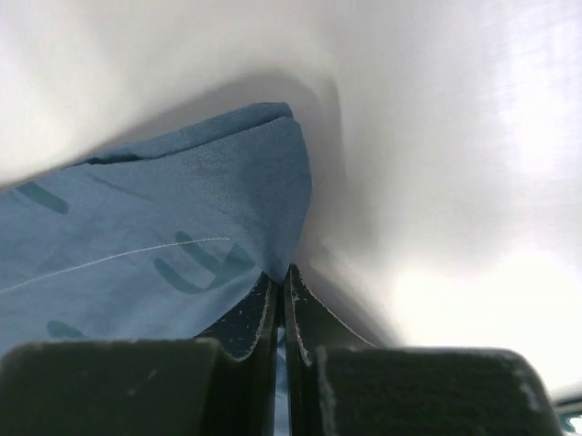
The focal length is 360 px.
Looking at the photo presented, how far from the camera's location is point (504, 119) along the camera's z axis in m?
0.097

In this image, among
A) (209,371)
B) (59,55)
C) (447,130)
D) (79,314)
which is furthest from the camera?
(79,314)

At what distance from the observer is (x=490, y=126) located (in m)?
0.099

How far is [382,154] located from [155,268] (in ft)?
0.369

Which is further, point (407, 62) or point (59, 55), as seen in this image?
point (59, 55)

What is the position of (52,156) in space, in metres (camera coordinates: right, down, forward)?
(-0.104, -0.027, 0.156)

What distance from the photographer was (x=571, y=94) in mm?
90

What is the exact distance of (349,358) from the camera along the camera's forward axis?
33mm

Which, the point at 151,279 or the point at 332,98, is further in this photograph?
the point at 151,279

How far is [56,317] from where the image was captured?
192 millimetres

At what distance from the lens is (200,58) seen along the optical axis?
112 millimetres

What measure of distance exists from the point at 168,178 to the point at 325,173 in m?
0.059

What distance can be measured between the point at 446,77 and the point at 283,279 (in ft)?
0.261

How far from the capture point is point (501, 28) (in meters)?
0.086

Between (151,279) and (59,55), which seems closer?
(59,55)

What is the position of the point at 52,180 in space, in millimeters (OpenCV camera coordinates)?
(-101, -16, 150)

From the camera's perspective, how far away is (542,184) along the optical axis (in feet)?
0.343

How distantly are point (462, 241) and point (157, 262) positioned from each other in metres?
0.126

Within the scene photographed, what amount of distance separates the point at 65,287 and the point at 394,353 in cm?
19.4

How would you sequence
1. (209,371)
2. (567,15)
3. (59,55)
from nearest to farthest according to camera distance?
(209,371)
(567,15)
(59,55)

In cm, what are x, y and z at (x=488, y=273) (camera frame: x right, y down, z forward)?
(7.1, 2.0, 12.7)

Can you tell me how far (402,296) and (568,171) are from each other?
7.2 cm

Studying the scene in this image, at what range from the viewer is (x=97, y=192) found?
0.483 ft
